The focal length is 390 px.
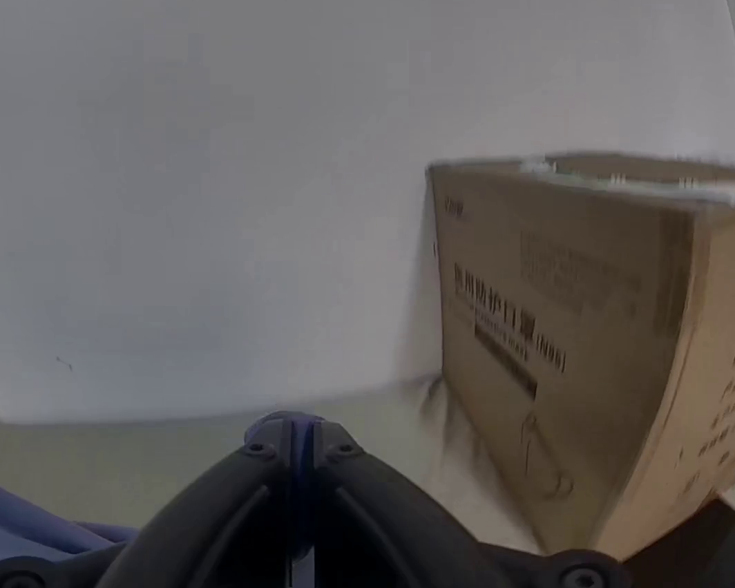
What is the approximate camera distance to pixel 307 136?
0.726 metres

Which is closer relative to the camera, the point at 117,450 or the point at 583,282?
the point at 583,282

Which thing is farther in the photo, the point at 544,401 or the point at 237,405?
the point at 237,405

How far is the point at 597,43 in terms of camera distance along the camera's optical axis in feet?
2.550

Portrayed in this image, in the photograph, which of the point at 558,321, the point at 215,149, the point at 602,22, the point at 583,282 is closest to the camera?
the point at 583,282

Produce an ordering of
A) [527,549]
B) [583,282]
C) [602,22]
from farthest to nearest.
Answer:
1. [602,22]
2. [527,549]
3. [583,282]

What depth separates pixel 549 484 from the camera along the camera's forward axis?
0.481 meters

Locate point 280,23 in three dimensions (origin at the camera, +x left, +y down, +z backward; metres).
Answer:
(0.152, -0.531, -0.636)

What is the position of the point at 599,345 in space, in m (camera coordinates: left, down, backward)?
(-0.244, 0.056, -0.369)

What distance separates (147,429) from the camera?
793 mm

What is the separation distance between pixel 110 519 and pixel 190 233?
0.587 m

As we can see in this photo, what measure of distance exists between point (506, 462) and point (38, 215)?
3.482ft

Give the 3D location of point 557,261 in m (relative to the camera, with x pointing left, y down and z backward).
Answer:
(-0.222, -0.034, -0.428)

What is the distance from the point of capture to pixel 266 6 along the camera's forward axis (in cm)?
61.7

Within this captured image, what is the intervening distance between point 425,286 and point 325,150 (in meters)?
0.372

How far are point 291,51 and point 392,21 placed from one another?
0.221 metres

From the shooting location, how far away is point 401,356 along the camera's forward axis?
0.938 m

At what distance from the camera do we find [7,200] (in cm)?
60.9

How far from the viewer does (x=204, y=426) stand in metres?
0.815

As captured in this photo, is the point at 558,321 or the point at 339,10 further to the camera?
the point at 339,10

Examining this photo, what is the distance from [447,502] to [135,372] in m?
0.731

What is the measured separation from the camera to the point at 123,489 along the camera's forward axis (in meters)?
0.605

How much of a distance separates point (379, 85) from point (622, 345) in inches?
25.34
